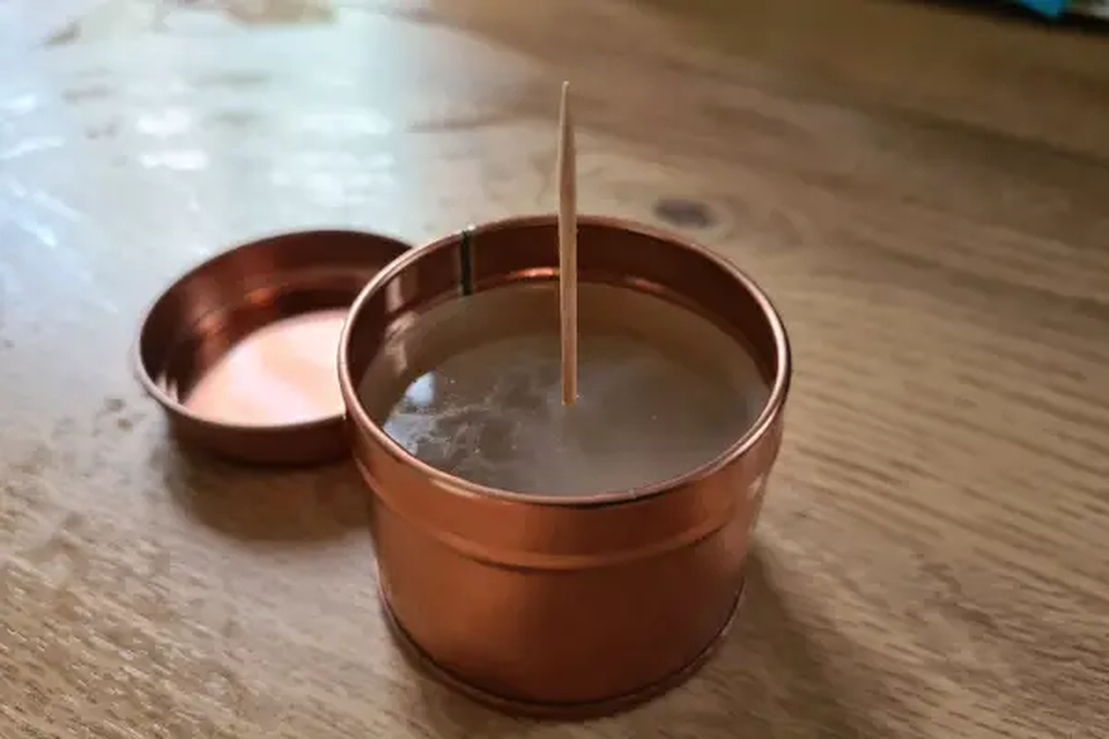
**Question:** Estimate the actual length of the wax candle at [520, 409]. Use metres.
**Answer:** Approximately 0.063 metres.

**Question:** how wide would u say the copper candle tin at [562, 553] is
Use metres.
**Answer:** Approximately 0.072 metres.

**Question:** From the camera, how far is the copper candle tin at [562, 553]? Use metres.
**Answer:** Approximately 0.273 metres.

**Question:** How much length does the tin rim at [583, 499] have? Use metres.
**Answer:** Approximately 0.064 metres.

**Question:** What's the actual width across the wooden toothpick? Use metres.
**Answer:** Approximately 0.002 metres.

